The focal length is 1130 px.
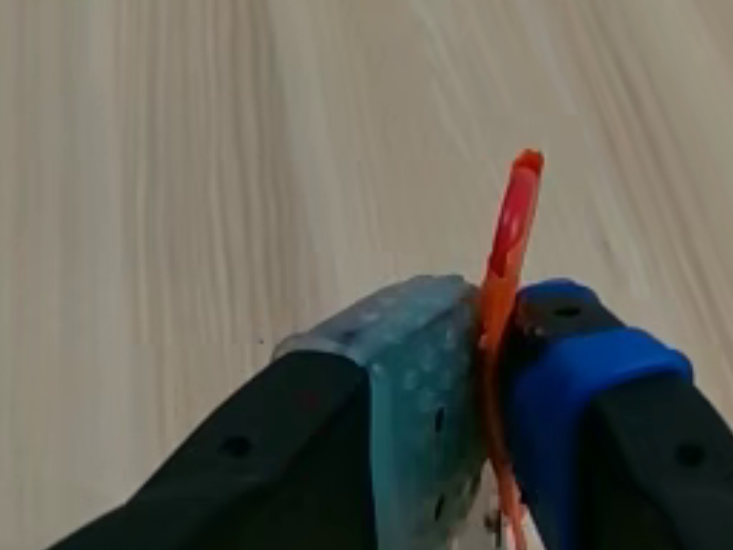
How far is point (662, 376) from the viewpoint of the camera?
0.10m

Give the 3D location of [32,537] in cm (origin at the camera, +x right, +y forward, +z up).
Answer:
(-12.1, 44.7, -9.8)

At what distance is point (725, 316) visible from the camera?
1.672 feet

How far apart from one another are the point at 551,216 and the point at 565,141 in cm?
5.4

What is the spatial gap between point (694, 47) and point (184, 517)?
0.60 m

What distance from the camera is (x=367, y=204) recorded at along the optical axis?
55.2 cm

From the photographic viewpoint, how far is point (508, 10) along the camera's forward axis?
0.65 metres

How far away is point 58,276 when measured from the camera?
20.64 inches

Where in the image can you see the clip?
(511, 259)

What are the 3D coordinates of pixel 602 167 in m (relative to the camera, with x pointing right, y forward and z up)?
(0.121, 0.570, 0.056)

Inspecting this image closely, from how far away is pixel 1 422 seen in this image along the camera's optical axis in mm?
479

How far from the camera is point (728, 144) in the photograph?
582mm

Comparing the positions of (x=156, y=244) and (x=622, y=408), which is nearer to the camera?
(x=622, y=408)

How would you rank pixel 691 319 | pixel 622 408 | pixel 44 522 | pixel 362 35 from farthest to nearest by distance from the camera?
1. pixel 362 35
2. pixel 691 319
3. pixel 44 522
4. pixel 622 408

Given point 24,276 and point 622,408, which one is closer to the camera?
point 622,408

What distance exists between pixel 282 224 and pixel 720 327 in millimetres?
211

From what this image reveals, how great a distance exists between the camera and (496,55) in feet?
2.04

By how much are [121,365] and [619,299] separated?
0.22 meters
